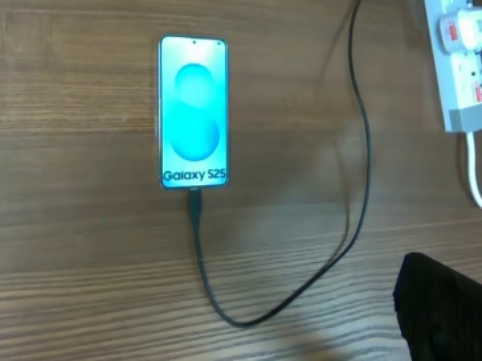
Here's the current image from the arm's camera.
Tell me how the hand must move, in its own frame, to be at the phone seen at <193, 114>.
Right 2 millimeters, down 104 millimeters, forward 309 millimeters
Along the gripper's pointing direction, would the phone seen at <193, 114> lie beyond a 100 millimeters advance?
Yep
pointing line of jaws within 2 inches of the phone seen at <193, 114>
Nope
